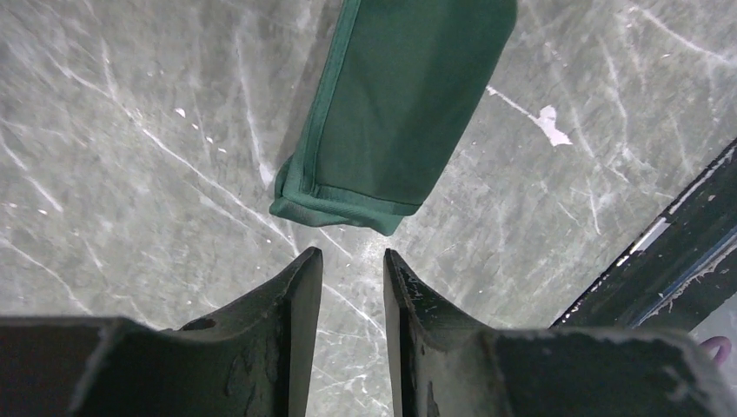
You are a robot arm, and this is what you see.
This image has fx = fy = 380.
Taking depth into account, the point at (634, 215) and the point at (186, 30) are 0.318 m apart.
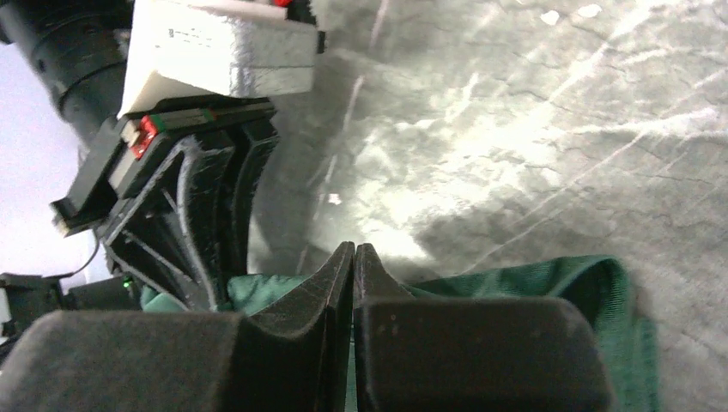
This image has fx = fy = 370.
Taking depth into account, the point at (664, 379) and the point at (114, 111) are 0.227 m apart.
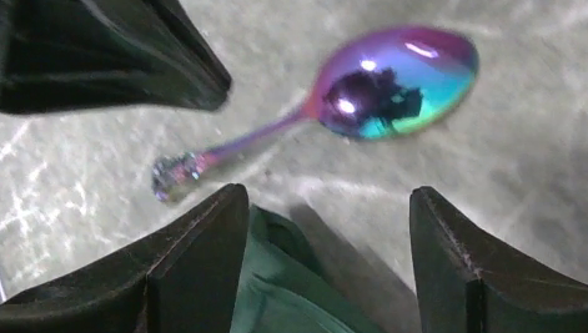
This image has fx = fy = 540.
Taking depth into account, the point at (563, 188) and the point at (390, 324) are 0.087 m apart.
